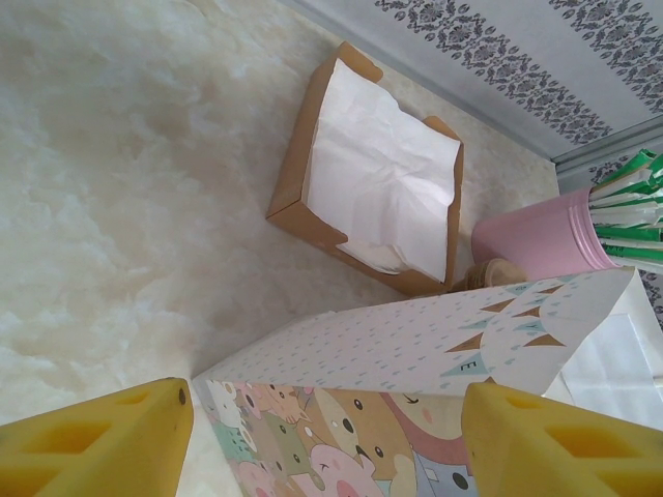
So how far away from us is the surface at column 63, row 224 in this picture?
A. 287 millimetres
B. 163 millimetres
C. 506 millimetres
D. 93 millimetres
A.

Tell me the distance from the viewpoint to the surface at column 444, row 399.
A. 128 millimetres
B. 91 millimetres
A.

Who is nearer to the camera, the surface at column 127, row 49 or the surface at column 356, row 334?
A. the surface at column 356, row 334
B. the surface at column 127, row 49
A.

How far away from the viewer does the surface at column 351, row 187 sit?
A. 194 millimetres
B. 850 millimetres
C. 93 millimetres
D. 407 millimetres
D.

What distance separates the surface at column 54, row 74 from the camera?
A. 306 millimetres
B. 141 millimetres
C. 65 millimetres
A.

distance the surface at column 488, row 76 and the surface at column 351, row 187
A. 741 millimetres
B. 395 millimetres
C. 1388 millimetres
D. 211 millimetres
B.

